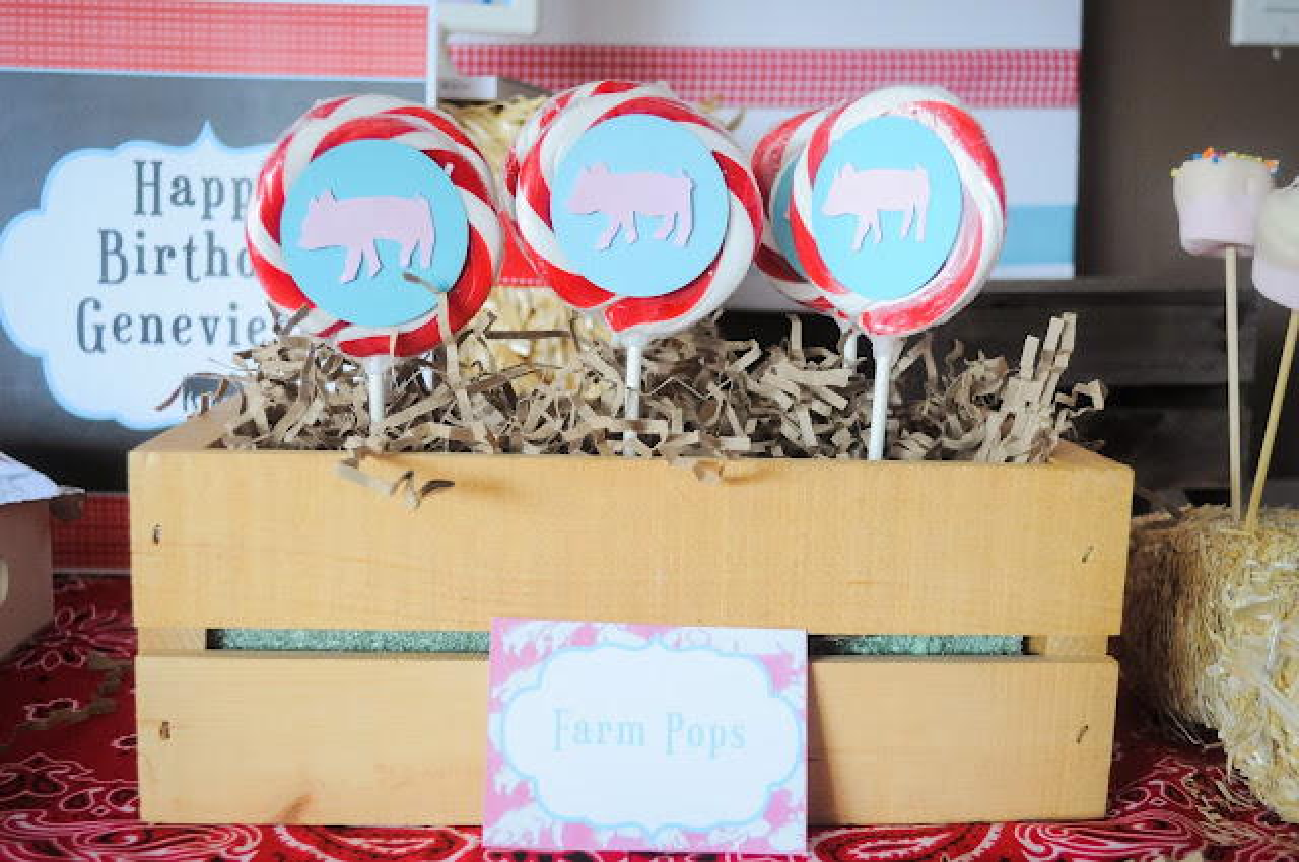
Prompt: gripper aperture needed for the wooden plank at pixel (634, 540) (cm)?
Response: around 4.9cm

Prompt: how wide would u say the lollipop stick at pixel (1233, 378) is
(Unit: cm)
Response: around 0.4cm

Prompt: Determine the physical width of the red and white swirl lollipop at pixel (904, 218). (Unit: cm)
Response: around 6.5cm

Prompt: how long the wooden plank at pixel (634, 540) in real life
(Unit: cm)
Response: around 29.4cm

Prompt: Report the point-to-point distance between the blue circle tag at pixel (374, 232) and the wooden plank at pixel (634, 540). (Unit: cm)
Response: around 12.2cm

